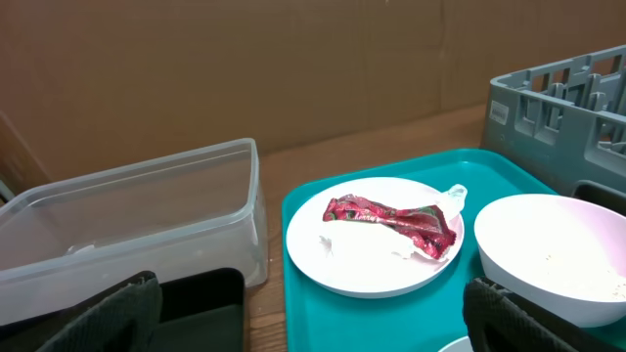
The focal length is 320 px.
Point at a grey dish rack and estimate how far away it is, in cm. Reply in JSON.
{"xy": [555, 125], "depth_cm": 35.3}
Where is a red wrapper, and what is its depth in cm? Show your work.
Location: (418, 223)
Edge pixels: (338, 198), (455, 239)
Size in pixels = √((455 − 338)² + (239 − 198)²) = 124 px
Actual size ≈ 12.7 cm
Depth = focal length × actual size / size in pixels = 320 × 12.7 / 124 = 32.8 cm
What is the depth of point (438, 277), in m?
0.293
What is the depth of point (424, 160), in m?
0.455
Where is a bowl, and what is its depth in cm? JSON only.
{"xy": [551, 238], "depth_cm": 27.9}
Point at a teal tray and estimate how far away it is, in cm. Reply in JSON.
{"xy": [412, 322], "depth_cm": 25.9}
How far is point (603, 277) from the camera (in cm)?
25.0
